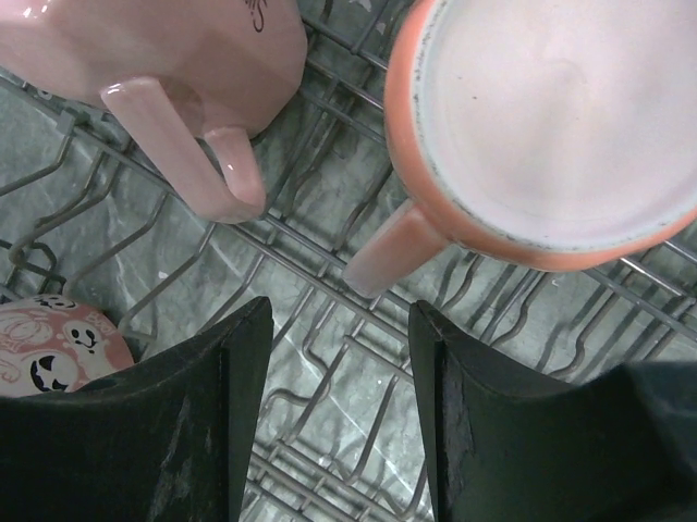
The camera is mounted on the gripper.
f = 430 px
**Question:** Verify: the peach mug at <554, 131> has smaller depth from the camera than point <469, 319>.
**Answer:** yes

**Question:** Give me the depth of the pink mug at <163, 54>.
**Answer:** The camera is 10.6 centimetres from the pink mug at <163, 54>.

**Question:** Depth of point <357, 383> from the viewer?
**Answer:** I'd estimate 21.8 centimetres.

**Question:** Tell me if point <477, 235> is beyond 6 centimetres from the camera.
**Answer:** yes

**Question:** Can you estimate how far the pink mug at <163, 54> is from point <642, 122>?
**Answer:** Roughly 11.2 centimetres.

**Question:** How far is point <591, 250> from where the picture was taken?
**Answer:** Somewhere near 9.4 centimetres.

